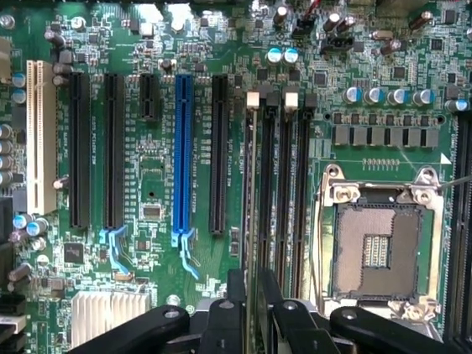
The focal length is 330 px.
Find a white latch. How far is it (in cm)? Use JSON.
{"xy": [253, 99], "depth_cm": 17.6}
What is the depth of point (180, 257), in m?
0.201
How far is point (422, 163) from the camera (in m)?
0.196
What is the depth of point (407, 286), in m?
0.199
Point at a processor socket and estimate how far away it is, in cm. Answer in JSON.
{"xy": [376, 247], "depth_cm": 19.8}
